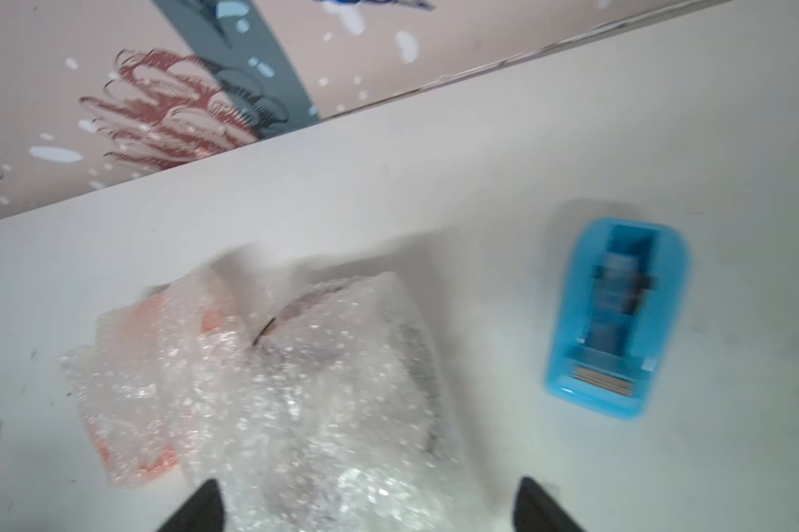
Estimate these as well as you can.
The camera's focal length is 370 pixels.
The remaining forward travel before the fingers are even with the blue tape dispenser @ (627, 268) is 4.7 inches.
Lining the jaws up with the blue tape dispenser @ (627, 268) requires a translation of 5.4 inches to the right and 0.4 inches up.
